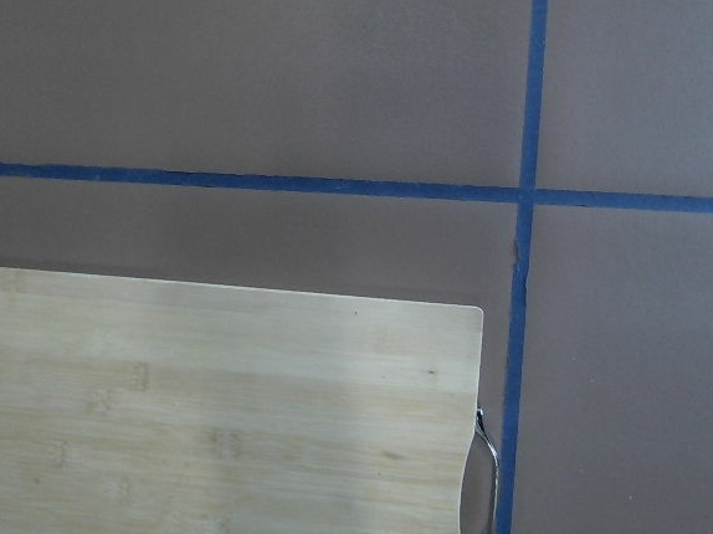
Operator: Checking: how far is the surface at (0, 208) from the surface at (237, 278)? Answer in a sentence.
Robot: The straight-line distance between the surface at (0, 208) and the surface at (237, 278) is 175 mm.
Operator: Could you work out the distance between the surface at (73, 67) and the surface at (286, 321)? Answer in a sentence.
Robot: A straight line from the surface at (73, 67) to the surface at (286, 321) would be 231 mm long.
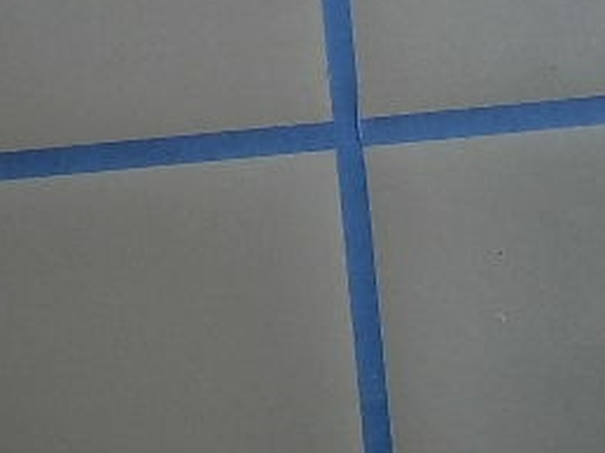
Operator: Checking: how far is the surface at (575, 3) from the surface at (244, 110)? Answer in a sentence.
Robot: The straight-line distance between the surface at (575, 3) and the surface at (244, 110) is 122 mm.
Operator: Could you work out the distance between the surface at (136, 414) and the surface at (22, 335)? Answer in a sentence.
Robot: A straight line from the surface at (136, 414) to the surface at (22, 335) would be 49 mm long.
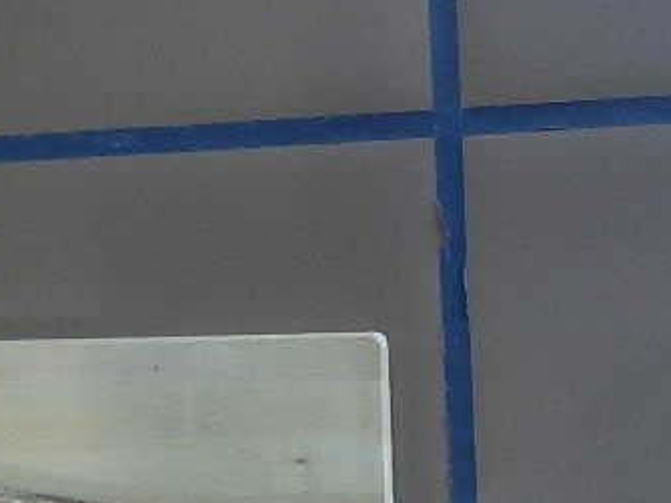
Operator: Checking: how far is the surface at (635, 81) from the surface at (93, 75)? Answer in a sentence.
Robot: The straight-line distance between the surface at (635, 81) and the surface at (93, 75) is 201 mm.
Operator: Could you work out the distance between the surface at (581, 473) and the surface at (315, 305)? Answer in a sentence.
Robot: A straight line from the surface at (581, 473) to the surface at (315, 305) would be 114 mm long.
